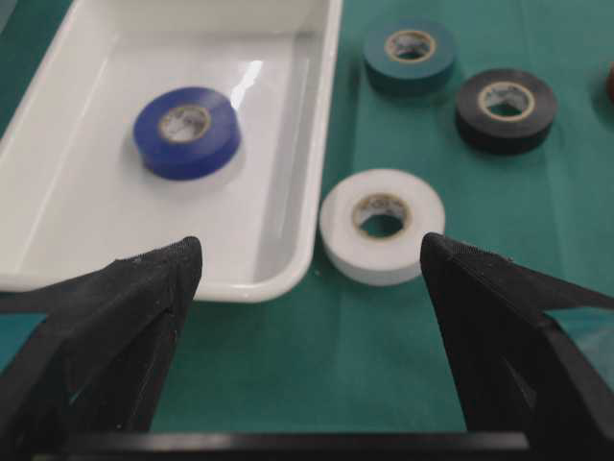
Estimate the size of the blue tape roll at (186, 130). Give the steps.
Physical size ≈ 7.1 cm
Opposite edges: (141, 152), (235, 114)
Apparent size = sqrt((235 - 141)^2 + (152 - 114)^2) = 101 px
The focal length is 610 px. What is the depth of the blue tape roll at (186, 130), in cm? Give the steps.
Distance = focal length * physical size / apparent size = 610 * 7.1 / 101 = 42.9 cm
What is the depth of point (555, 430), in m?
0.093
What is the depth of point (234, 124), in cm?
43.2
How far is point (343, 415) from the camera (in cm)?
32.7
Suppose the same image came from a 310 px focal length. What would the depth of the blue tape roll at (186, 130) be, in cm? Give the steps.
Distance = focal length * physical size / apparent size = 310 * 7.1 / 101 = 21.8 cm
